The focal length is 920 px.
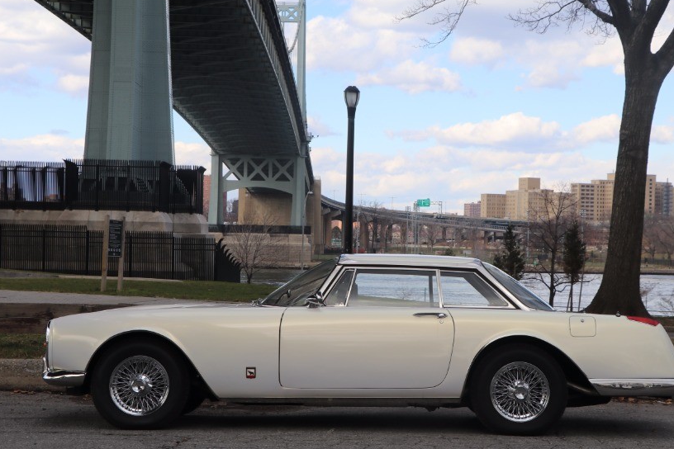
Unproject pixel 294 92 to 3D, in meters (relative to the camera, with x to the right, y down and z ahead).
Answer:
(-3.16, -9.81, 68.25)

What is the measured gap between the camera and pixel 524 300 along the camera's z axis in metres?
6.53

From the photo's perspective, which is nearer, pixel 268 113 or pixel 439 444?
pixel 439 444

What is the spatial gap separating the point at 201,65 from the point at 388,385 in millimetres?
51770

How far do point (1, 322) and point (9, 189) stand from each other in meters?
21.9

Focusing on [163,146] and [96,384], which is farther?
[163,146]

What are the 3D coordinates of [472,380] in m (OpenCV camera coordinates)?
(0.93, 1.07, 6.24)

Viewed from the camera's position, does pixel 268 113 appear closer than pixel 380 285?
No

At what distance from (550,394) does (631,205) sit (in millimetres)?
10076

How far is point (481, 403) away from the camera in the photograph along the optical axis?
6190 millimetres

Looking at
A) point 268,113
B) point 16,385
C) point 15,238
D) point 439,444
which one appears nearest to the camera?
point 439,444

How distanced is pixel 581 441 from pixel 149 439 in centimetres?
287

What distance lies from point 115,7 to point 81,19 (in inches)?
707

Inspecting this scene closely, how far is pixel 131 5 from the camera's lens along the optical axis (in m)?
30.3

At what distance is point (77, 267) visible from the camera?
90.1 feet

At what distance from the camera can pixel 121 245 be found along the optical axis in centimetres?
1926

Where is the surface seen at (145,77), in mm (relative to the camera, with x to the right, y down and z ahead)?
(-6407, -4914, 30837)

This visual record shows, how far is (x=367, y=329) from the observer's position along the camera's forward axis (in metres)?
6.29

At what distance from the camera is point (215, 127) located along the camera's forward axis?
77.9 m

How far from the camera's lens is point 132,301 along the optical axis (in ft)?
54.0

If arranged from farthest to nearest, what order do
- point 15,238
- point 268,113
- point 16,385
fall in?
point 268,113 > point 15,238 > point 16,385

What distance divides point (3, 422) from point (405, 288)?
302cm

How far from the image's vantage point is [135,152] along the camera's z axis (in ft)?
98.0
